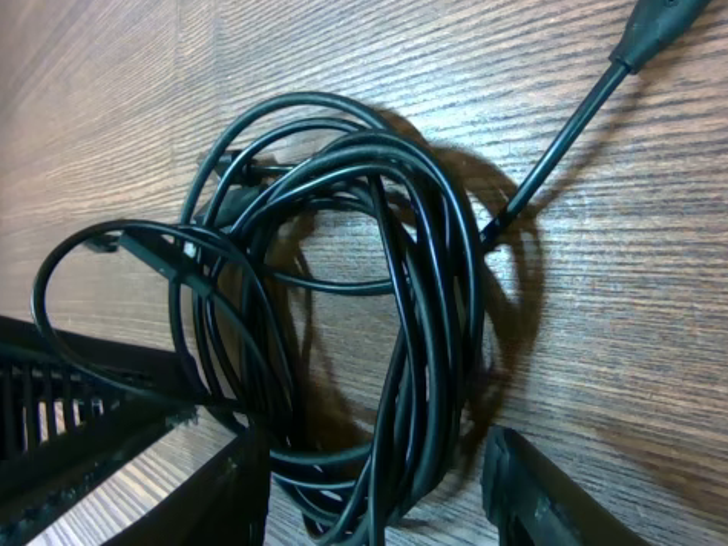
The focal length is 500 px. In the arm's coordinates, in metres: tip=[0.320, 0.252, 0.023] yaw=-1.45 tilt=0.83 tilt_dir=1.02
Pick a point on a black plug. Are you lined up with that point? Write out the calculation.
Black plug: at (650, 31)
Where the gripper would land if lowered straight down: (448, 427)
Gap right in the picture ≈ 0.042 m
Gap up in the picture ≈ 0.081 m
Picture right, in the arm's axes = (cos(yaw), sin(yaw)) = (cos(-1.45), sin(-1.45)) = (0.121, -0.993)
Picture up, in the arm's axes = (-sin(yaw), cos(yaw)) = (0.993, 0.121)
Move = gap right × picture right + gap up × picture up = 0.042 × (0.121, -0.993) + 0.081 × (0.993, 0.121) = (0.086, -0.032) m
Goal = tip + move = (0.320, 0.252) + (0.086, -0.032) = (0.406, 0.220) m
Distance to move = √(0.086² + (-0.032)²) = 0.092 m
Lined up (within 0.02 m)? 0.092 ≥ 0.02, so no
